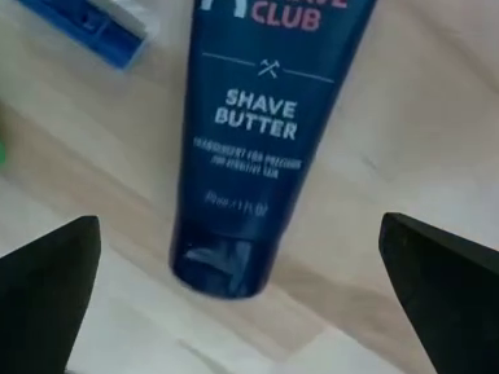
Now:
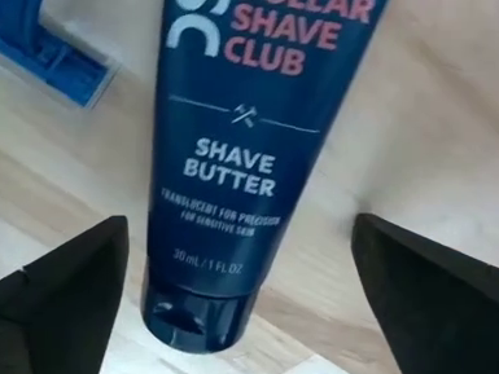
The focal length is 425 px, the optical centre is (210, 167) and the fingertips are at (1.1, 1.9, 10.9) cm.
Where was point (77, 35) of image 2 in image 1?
[120, 6]
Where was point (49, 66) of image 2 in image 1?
[95, 32]
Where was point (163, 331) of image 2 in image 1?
[195, 277]
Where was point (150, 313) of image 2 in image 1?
[181, 261]
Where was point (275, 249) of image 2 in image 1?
[296, 195]
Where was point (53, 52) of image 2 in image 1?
[98, 20]
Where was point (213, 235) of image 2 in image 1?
[241, 177]
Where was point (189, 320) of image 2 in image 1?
[219, 264]
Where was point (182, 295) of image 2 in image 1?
[212, 240]
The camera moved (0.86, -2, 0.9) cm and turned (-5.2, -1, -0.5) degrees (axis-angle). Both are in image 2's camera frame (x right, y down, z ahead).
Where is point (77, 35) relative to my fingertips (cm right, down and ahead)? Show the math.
Same point in image 1: (120, 6)
Lens distortion: small
Without the rotation = (120, 6) rotated by (5.2, 1, 0.5) degrees = (126, -40)
Disparity in y = -40 − 35 = -75 px
Pixels from centre = -40 − 167 = -207 px
Depth = (focal length × move down − pixels from centre × move ahead) ÷ disparity = (425 × (-2) − (-207) × 0.9) ÷ (-75) = (-850 − (-186.3)) ÷ (-75) = -663.7 ÷ (-75) = 8.8 cm
Right of the camera = (x − centre x) × depth ÷ focal length = (77 − 210) × 8.8 ÷ 425 = -2.8 cm
Down from the camera = (y − centre y) × depth ÷ focal length = (35 − 167) × 8.8 ÷ 425 = -2.7 cm
From the fingertips = (right, down, depth) − fingertips = (-2.8, -2.7, 8.8) − (1.1, 1.9, 10.9) = (-3.9, -4.6, -2.1) cm
Would the fingertips close on that exact spot? no
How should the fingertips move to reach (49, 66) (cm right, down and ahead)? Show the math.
Same point in image 1: (95, 32)
Lens distortion: small
Without the rotation = (95, 32) rotated by (5.2, 1, 0.5) degrees = (101, -12)
Disparity in y = -12 − 66 = -78 px
Pixels from centre = -12 − 167 = -179 px
Depth = (focal length × move down − pixels from centre × move ahead) ÷ disparity = (425 × (-2) − (-179) × 0.9) ÷ (-78) = (-850 − (-161.1)) ÷ (-78) = -688.9 ÷ (-78) = 8.8 cm
Right of the camera = (x − centre x) × depth ÷ focal length = (49 − 210) × 8.8 ÷ 425 = -3.3 cm
Down from the camera = (y − centre y) × depth ÷ focal length = (66 − 167) × 8.8 ÷ 425 = -2.1 cm
From the fingertips = (right, down, depth) − fingertips = (-3.3, -2.1, 8.8) − (1.1, 1.9, 10.9) = (-4.4, -4.0, -2.1) cm
Would the fingertips close on that exact spot? no
